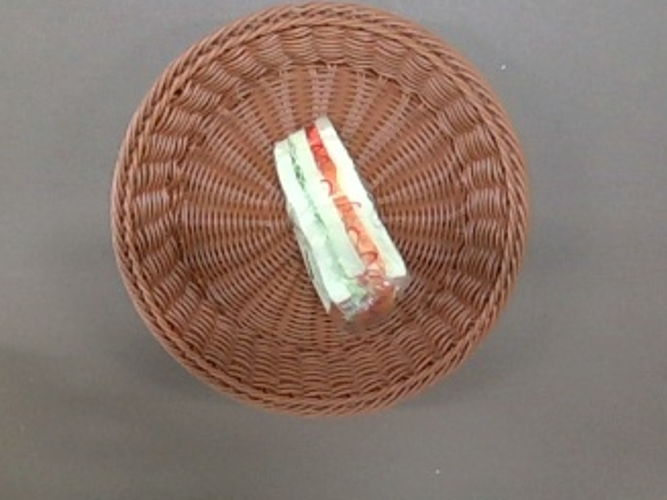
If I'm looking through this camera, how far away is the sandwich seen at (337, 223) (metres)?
0.51
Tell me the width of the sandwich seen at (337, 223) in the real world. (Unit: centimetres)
5
